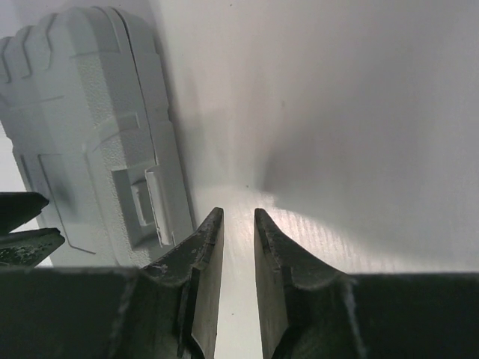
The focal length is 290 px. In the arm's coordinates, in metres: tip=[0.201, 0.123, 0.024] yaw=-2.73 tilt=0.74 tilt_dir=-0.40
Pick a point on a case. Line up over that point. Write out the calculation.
Case: at (82, 126)
Where the gripper would land: (252, 201)
Error right in the image ≈ -0.072 m
Error up in the image ≈ 0.041 m
Image right, in the arm's axes = (cos(yaw), sin(yaw)) = (cos(-2.73), sin(-2.73)) = (-0.916, -0.400)
Image up, in the arm's axes = (-sin(yaw), cos(yaw)) = (0.400, -0.916)
Move = error right × image right + error up × image up = -0.072 × (-0.916, -0.400) + 0.041 × (0.400, -0.916) = (0.082, -0.009) m
Target = tip + move = (0.201, 0.123) + (0.082, -0.009) = (0.283, 0.114) m
Distance to move = √(0.082² + (-0.009)²) = 0.082 m
Lined up already (within 0.02 m)? 0.082 ≥ 0.02, so no
